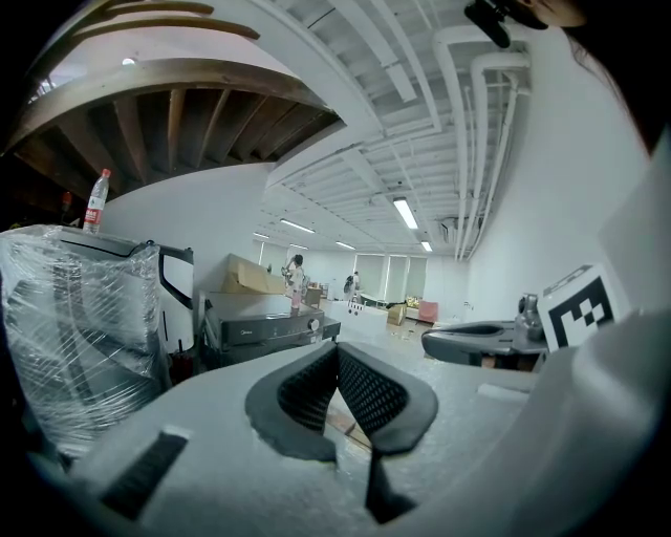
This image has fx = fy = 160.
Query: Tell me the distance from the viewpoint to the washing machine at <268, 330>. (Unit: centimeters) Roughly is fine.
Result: 66 centimeters from the camera.
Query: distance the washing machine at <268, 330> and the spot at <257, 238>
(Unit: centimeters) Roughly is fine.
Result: About 507 centimeters apart.
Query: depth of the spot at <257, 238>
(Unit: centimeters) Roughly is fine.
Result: Approximately 500 centimeters.
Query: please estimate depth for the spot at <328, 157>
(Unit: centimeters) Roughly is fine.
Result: Estimated at 159 centimeters.
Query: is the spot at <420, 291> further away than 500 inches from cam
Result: no
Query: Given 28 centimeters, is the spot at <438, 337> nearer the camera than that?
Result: yes
